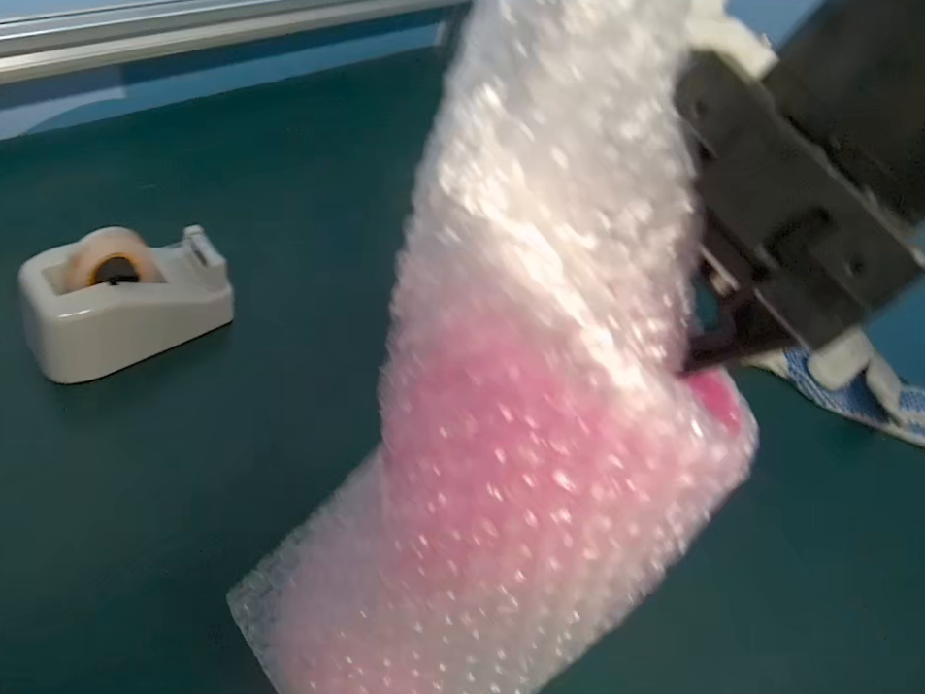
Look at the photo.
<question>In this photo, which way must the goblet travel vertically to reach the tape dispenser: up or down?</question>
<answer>up</answer>
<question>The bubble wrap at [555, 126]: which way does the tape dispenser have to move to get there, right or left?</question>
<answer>right</answer>
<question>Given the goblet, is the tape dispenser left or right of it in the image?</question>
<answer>left</answer>
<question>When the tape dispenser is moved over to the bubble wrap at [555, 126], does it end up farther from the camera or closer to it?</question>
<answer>closer</answer>
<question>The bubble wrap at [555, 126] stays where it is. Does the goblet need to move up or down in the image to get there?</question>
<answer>up</answer>
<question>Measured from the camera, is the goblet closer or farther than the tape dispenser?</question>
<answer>closer</answer>
